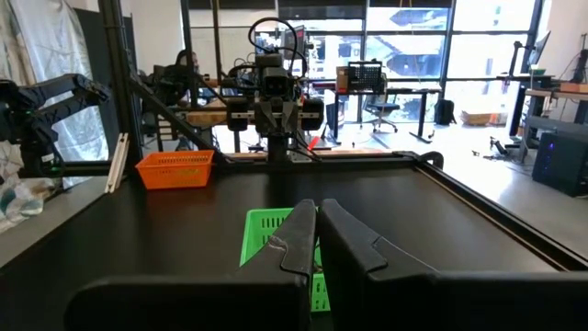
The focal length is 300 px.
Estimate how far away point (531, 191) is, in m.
2.523
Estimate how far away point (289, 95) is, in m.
0.577
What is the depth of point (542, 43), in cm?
327.2
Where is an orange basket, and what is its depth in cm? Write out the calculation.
Location: (170, 169)
Edges: (139, 171), (210, 168)
Size in pixels = √((210 − 139)² + (171 − 168)²) = 71 px
Physical size ≈ 14.7 cm
Depth = focal length × physical size ÷ size in pixels = 300 × 14.7 ÷ 71 = 62.1 cm
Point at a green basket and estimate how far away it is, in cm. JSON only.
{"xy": [264, 221], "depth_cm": 42.0}
